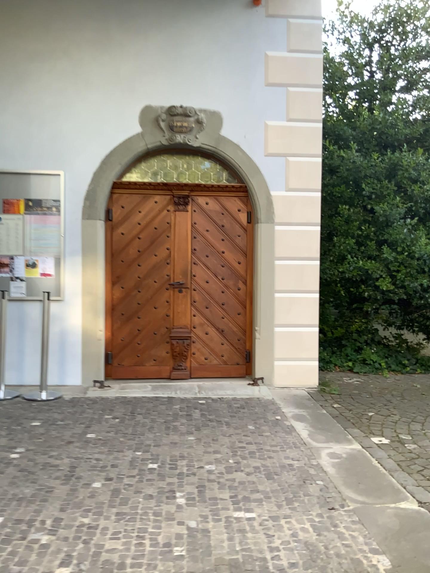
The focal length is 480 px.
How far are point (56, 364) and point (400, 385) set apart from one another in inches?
136

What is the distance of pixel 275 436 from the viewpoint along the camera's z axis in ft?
11.9

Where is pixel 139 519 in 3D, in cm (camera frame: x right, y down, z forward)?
(-38, 119, 238)

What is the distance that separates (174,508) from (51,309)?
272 cm

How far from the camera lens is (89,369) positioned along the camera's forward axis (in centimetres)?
489

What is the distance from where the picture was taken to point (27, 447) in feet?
10.6

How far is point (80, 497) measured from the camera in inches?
102

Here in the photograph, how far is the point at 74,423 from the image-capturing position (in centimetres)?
376

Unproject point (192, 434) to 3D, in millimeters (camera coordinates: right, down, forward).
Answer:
(-163, 1167, 3609)

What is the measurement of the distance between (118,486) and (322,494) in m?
1.17

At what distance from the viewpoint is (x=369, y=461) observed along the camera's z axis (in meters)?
3.23

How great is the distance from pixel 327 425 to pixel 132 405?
1713 millimetres

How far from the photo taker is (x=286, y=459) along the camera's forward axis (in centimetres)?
322

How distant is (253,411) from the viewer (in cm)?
422

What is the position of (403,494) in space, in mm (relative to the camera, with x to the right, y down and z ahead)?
(1101, 1249, 2773)

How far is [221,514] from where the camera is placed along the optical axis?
96.5 inches
